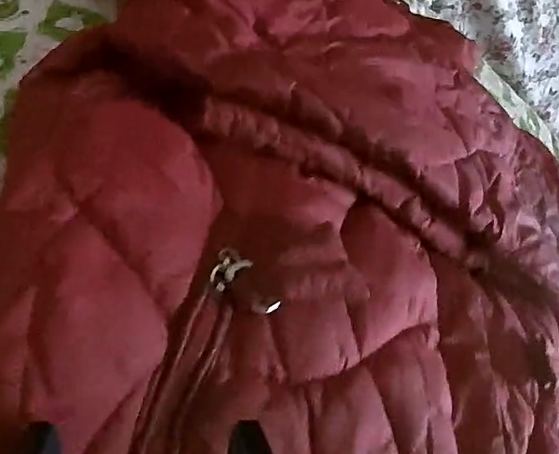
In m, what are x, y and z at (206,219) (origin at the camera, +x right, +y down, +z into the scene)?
(-0.029, -0.003, 0.201)

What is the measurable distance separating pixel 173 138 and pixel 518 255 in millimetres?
237

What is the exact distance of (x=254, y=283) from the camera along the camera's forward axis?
0.642 feet

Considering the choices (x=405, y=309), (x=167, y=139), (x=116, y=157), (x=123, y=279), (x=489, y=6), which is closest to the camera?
(x=123, y=279)

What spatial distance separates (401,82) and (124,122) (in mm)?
163

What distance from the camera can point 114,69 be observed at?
0.712ft

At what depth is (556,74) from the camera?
694 mm

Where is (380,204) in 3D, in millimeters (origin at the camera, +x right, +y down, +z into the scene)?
(55, -13, 277)

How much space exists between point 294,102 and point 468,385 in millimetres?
175

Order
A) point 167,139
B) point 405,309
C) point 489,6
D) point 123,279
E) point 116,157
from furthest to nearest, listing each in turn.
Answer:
1. point 489,6
2. point 405,309
3. point 167,139
4. point 116,157
5. point 123,279

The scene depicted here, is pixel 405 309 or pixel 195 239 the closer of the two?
pixel 195 239

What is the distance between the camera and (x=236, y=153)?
0.232 m

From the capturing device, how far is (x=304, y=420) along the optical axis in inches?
7.05

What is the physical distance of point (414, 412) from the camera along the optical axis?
0.220 m

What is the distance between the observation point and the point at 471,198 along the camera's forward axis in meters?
0.290

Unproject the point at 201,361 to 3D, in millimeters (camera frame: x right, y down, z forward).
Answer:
(-26, 45, 167)

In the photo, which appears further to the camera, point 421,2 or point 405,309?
point 421,2

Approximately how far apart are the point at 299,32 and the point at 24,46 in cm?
14.4

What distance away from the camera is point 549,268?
1.095ft

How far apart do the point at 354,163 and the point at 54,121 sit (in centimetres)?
14.3

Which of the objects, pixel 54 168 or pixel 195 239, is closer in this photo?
pixel 54 168

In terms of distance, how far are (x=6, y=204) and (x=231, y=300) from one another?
8.7cm

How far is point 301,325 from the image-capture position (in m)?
0.200
